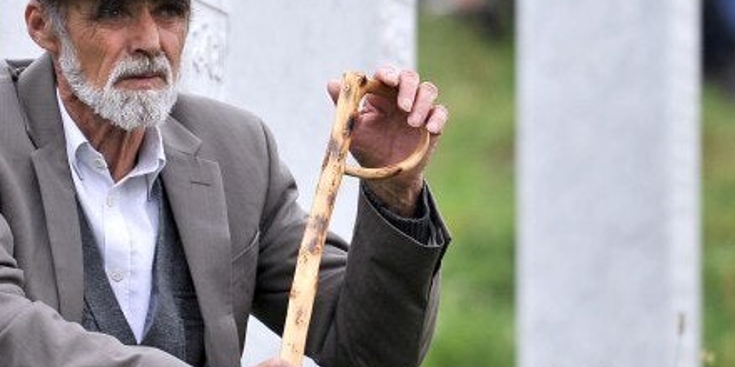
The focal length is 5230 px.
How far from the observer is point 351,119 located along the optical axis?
8001mm

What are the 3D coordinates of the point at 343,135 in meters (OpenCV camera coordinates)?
(-0.04, -0.07, 7.96)

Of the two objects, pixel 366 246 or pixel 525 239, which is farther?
pixel 525 239

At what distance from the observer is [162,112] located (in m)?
8.08

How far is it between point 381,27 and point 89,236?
3.64 m

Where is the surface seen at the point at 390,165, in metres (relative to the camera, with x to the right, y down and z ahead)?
(0.03, -0.03, 8.08)

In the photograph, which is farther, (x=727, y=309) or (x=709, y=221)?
(x=709, y=221)

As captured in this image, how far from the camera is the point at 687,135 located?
49.7 ft

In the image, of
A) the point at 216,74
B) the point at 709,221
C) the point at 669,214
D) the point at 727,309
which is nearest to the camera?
the point at 216,74

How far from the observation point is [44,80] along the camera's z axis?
27.2 ft

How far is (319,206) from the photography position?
7838mm

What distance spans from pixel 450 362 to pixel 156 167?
12.3m

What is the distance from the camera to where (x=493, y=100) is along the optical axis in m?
32.4

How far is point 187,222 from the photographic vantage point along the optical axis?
27.3ft

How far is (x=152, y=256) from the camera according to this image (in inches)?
325

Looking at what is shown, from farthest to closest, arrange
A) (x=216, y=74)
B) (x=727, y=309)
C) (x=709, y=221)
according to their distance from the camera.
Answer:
(x=709, y=221) → (x=727, y=309) → (x=216, y=74)

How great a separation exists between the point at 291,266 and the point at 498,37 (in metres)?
26.4

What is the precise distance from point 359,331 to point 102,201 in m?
0.48

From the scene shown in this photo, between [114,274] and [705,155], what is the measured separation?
2297 centimetres

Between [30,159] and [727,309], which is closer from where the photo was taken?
[30,159]

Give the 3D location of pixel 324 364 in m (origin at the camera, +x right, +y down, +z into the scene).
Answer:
(-0.07, 0.30, 8.56)

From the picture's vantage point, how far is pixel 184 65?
10.2 meters

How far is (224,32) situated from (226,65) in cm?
15
